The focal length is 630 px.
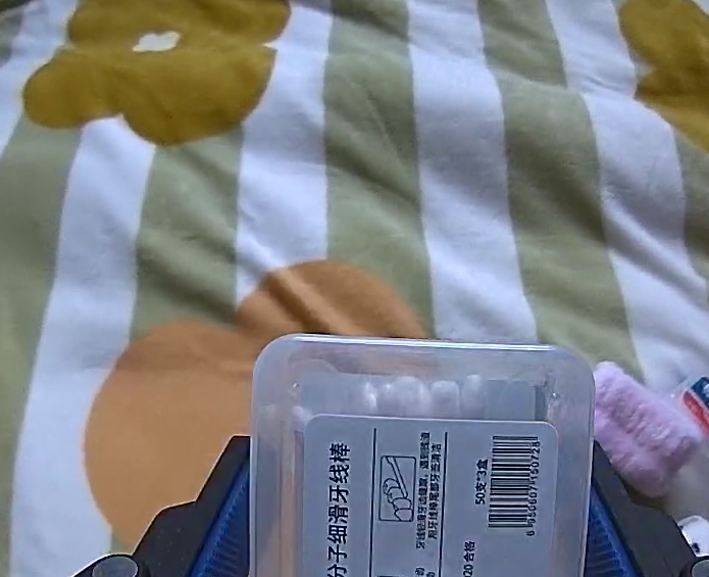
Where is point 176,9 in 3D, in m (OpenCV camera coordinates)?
(-0.184, -0.279, 0.575)

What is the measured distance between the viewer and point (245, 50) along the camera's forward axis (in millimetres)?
525

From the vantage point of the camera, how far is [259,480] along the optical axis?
0.314 ft

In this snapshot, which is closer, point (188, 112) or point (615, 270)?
point (615, 270)

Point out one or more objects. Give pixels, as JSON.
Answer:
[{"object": "clear plastic floss-pick box", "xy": [421, 557]}]

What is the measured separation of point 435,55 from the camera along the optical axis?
0.532 meters

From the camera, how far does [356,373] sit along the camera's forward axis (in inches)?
3.93

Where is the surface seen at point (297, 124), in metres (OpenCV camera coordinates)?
(-0.046, -0.128, 0.478)

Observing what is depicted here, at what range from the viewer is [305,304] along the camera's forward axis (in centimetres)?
41.4

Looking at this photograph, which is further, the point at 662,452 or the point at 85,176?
the point at 85,176

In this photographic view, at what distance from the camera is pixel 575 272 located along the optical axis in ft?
1.420

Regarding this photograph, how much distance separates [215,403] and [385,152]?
0.225 m

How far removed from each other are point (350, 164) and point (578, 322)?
0.672 ft

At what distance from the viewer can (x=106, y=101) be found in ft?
1.615

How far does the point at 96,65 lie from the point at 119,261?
0.214 metres

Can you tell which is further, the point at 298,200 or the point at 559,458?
the point at 298,200

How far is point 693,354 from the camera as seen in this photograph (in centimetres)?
39.1

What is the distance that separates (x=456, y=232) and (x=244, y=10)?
0.316m
